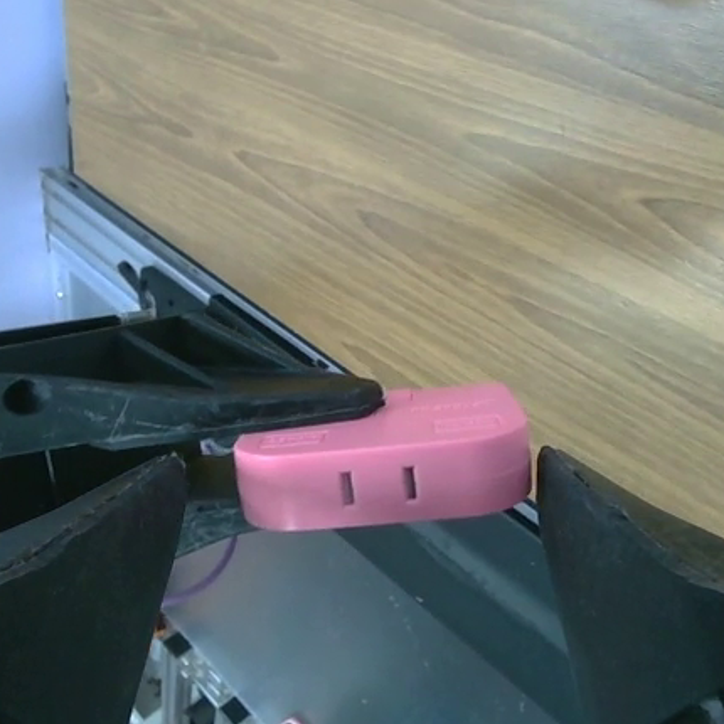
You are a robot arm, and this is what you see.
Quick one: fingertip distance to the pink plug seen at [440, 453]? Use a full sentence.
Answer:
The distance separating the pink plug from the fingertips is 22 mm.
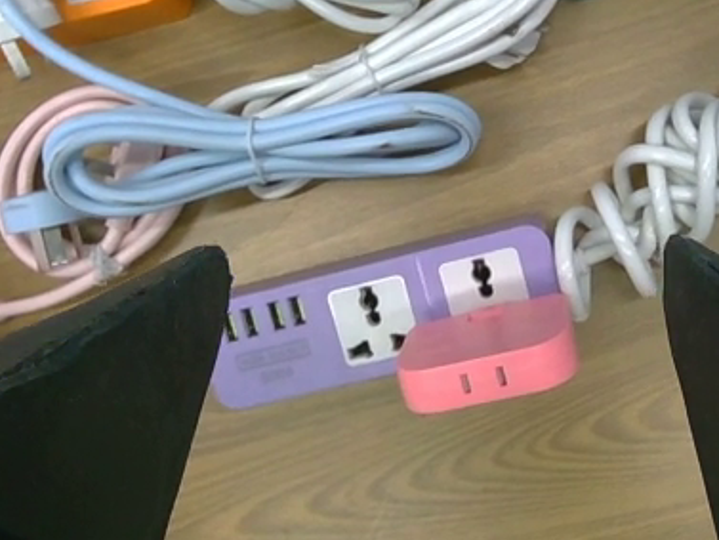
Quick one: fingertip distance to the purple power strip? Use a full sentence.
Answer:
The distance separating the purple power strip from the fingertips is 193 mm.
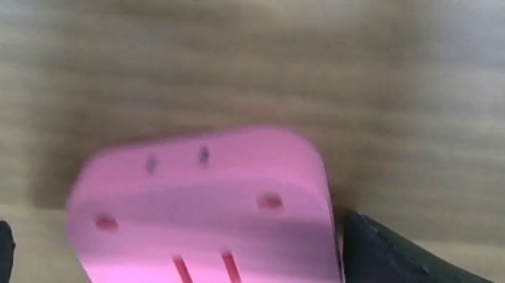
Quick one: fingertip distance to the pink plug? Use a full sentence.
Answer:
The distance separating the pink plug from the fingertips is 14 mm.
